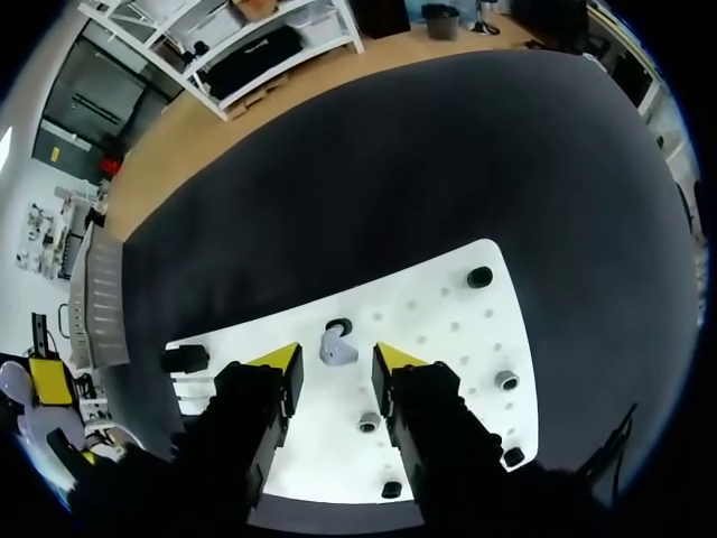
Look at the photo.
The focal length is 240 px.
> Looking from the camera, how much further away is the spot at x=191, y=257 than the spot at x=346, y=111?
0.028 m
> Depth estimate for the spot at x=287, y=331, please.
0.145 m
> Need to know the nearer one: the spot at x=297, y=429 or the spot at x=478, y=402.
the spot at x=478, y=402
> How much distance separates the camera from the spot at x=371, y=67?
1.129 m
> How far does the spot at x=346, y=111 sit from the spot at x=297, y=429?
0.248 m
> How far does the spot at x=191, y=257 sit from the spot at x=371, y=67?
1.569 m
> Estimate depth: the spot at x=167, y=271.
0.212 m
